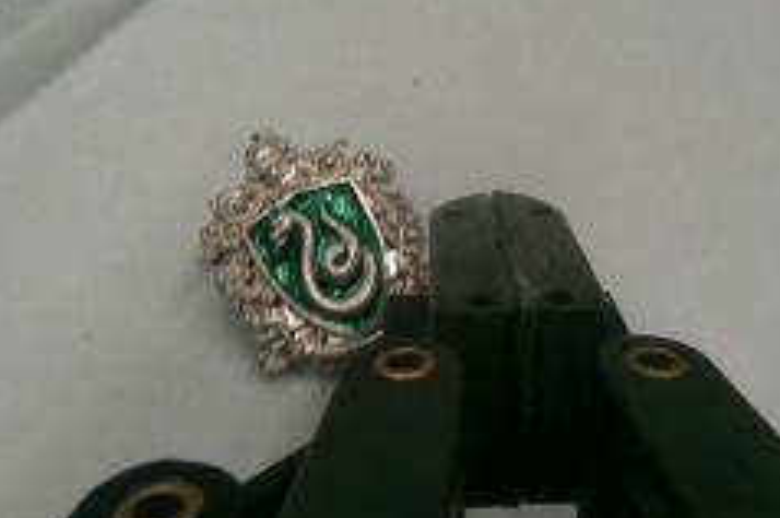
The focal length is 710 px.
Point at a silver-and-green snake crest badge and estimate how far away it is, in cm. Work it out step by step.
Pixel: (316, 247)
Edges: (224, 291), (398, 191)
Span in the image = √((398 - 224)² + (291 - 191)²) = 201 px
True span ≈ 3.0 cm
Depth = focal length × true span / span in the image = 710 × 3.0 / 201 = 10.6 cm
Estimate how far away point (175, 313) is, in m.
0.113
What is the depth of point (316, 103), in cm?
13.5
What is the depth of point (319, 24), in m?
0.145
